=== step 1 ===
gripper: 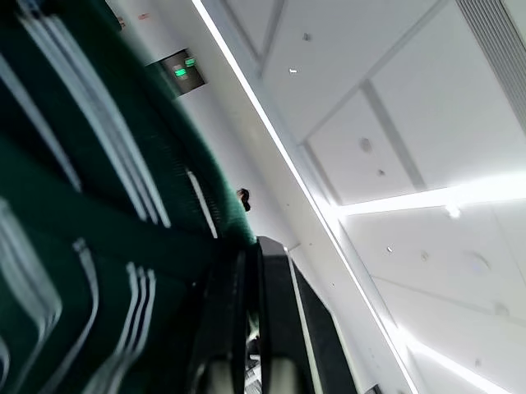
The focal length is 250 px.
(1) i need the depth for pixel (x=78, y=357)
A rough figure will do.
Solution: 105 mm
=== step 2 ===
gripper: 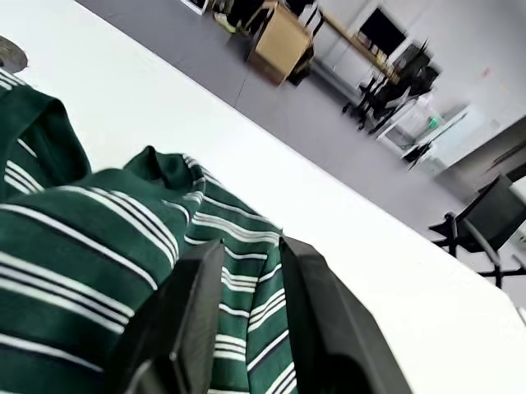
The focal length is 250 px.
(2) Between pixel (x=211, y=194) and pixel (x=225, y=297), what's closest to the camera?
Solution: pixel (x=225, y=297)
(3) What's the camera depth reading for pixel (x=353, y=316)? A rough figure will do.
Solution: 62 mm
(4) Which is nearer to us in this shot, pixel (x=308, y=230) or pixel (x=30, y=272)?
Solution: pixel (x=30, y=272)
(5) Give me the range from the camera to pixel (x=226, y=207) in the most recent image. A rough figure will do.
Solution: 202 mm
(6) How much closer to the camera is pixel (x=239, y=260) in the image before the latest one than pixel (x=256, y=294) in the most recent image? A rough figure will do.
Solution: 96 mm
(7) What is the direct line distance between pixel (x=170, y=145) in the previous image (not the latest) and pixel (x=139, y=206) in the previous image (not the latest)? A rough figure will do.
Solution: 26 mm
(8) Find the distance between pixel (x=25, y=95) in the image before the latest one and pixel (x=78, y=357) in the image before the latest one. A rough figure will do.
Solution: 107 mm
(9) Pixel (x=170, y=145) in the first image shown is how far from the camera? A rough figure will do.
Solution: 90 mm
